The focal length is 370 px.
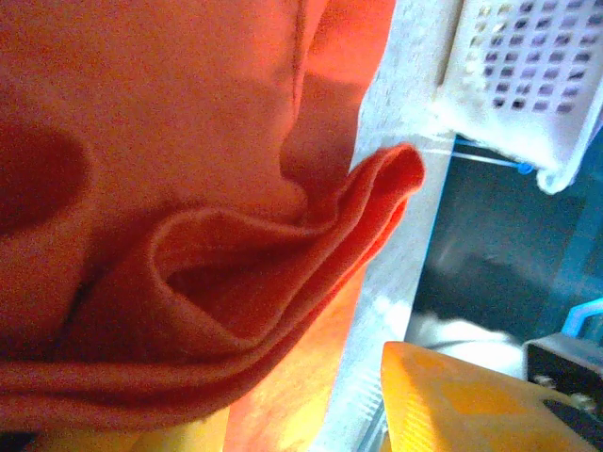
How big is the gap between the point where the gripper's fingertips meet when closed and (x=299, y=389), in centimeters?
7.8

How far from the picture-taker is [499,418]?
6.1cm

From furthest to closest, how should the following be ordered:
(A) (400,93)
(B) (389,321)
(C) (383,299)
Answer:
(B) (389,321)
(C) (383,299)
(A) (400,93)

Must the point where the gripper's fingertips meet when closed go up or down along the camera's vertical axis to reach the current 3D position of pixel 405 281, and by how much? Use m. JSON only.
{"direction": "down", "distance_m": 0.031}

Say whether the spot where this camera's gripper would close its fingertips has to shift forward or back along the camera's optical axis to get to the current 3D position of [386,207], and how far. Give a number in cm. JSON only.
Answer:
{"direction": "forward", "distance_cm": 4.3}

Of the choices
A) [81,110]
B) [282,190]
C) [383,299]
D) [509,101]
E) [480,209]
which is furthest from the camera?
[480,209]

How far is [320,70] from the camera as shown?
4.81 inches

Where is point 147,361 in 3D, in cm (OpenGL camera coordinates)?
(-3.1, -2.8, -7.4)

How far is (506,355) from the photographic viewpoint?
0.556 metres

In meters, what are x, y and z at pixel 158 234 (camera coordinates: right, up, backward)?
(-0.031, -0.002, -0.079)

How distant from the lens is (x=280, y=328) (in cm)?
10.0

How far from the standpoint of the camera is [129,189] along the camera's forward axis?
75 millimetres

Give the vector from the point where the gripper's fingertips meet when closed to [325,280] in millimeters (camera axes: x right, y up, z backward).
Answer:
(6, 17, -23)

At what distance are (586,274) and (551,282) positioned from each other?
1.62 inches

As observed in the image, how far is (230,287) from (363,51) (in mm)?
96

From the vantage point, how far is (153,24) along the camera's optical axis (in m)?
0.070

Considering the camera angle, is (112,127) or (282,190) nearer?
(112,127)

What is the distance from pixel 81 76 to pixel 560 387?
225 millimetres

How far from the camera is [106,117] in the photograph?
0.224 ft

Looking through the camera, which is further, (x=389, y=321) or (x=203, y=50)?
(x=389, y=321)

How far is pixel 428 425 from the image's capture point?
0.061m

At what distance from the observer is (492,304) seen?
21.69 inches

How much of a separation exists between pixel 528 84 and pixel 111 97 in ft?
0.911

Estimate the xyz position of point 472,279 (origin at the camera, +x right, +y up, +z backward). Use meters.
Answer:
(0.261, -0.082, -0.557)

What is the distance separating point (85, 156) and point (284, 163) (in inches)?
2.57

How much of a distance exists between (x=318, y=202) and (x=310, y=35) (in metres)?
0.053
